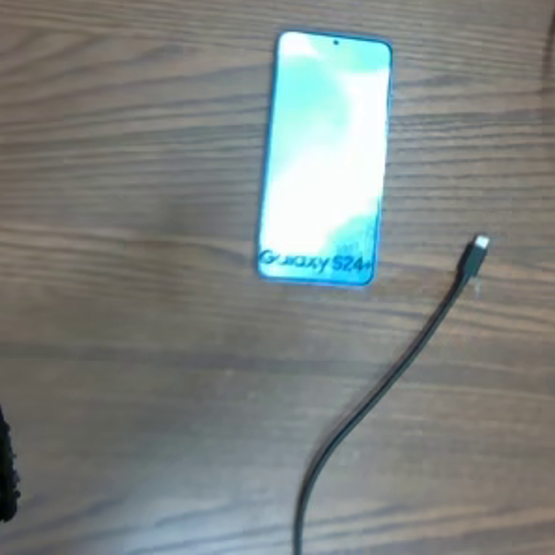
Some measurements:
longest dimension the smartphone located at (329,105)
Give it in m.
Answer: 0.158 m.
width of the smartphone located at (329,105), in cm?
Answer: 7.6 cm.
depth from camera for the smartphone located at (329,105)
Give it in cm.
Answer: 38.3 cm.
